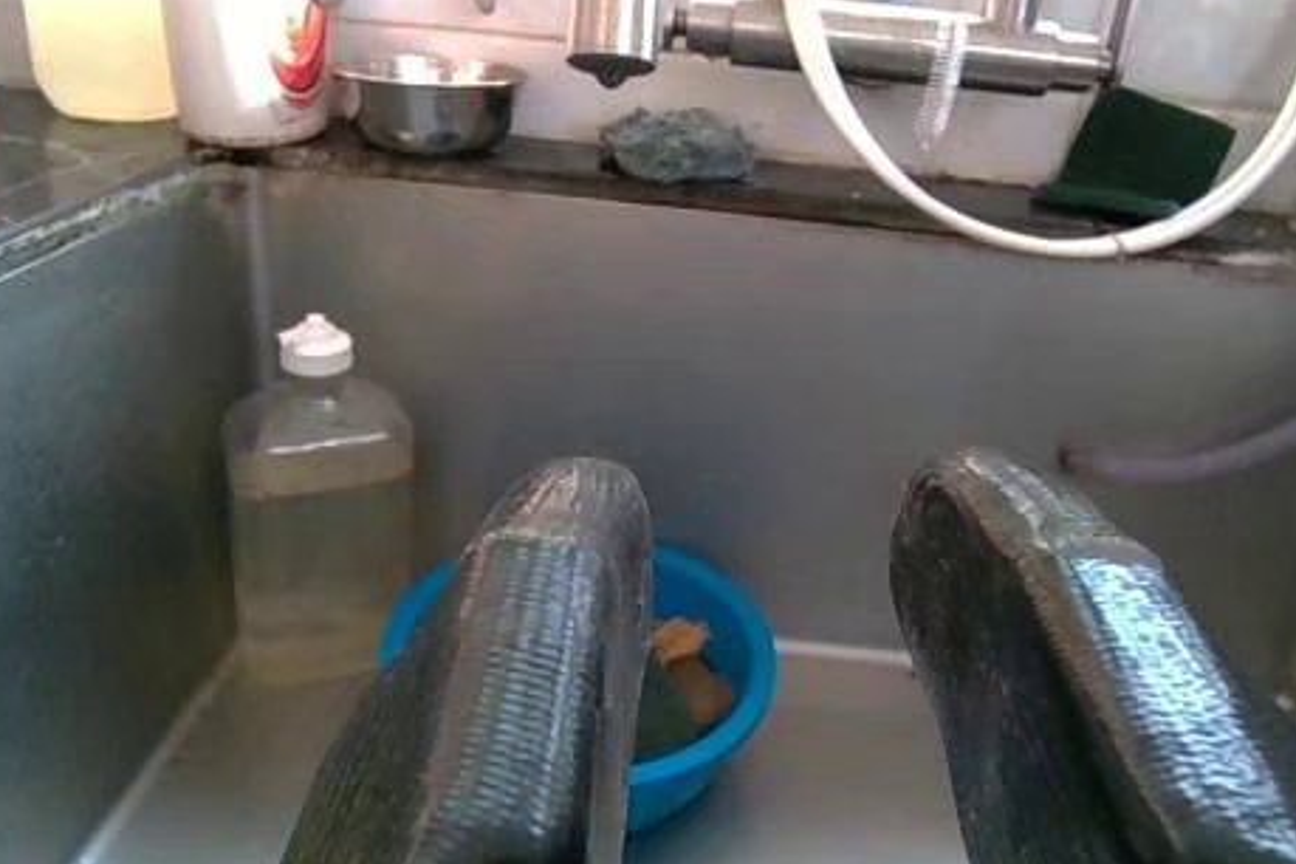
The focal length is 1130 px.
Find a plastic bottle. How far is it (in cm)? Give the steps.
Pixel: (320, 444)
Edge pixels: (231, 503), (412, 491)
Apparent size = √((412 − 231)² + (503 − 491)²) = 181 px
Physical size ≈ 7.7 cm
Distance from the camera = focal length × physical size / apparent size = 1130 × 7.7 / 181 = 48.1 cm
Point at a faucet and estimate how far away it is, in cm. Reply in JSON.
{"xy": [1015, 55], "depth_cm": 46.5}
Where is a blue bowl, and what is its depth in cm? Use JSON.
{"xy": [690, 591], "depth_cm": 53.5}
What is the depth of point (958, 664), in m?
0.087
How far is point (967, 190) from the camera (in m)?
0.522
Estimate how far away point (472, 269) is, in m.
0.508
